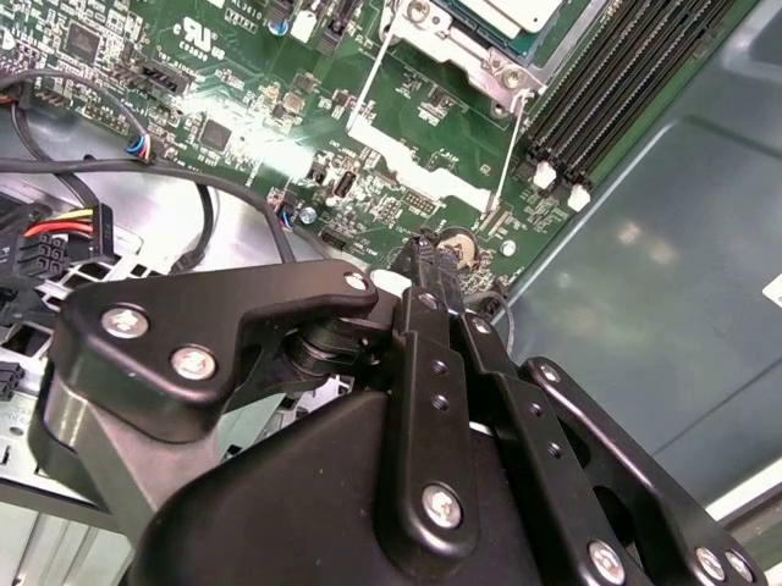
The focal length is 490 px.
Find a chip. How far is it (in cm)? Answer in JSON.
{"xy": [82, 43], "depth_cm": 18.9}
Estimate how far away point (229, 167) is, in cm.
21.9
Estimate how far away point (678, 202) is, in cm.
18.5
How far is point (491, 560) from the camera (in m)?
0.068
